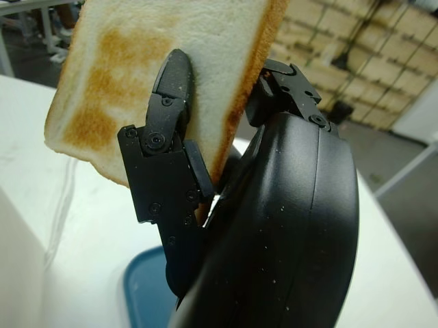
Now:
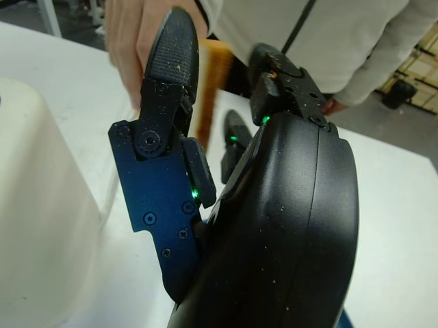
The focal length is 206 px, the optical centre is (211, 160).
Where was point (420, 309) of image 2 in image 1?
[353, 307]
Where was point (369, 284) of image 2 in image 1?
hidden
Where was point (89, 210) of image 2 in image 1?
[32, 251]
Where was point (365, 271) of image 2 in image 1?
hidden
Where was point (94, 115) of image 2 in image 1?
[41, 154]
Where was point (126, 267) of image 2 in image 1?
[74, 304]
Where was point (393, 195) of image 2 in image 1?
hidden
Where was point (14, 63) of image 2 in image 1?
out of view
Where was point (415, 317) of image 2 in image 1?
[349, 314]
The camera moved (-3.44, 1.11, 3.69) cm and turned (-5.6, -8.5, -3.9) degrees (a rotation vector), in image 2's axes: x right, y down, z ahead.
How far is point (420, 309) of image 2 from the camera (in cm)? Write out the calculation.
Match in image 1: (353, 307)
Lens distortion: too large to triangulate
Depth by eye ≈ 26.0 cm
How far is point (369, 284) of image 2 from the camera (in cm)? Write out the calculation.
Match in image 1: hidden, so can't triangulate
Depth by eye ≈ 27.2 cm
